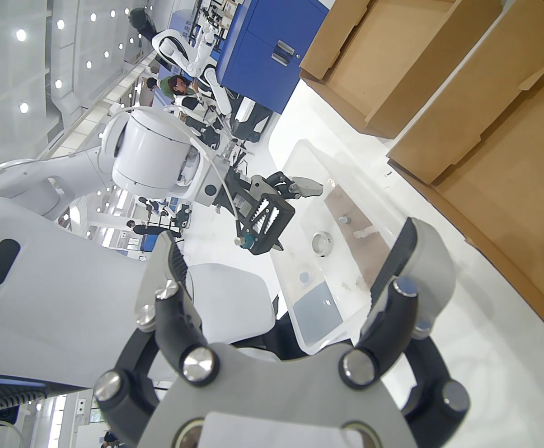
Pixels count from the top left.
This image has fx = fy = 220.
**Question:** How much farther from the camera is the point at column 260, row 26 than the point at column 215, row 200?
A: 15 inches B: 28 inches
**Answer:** B

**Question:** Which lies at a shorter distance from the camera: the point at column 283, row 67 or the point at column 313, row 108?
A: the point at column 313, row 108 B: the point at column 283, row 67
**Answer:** A

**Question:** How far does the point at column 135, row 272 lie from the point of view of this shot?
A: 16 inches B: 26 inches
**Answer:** A

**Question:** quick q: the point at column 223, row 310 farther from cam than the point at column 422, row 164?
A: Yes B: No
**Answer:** A

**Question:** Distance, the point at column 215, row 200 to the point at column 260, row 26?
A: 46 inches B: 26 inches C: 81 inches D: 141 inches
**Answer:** A

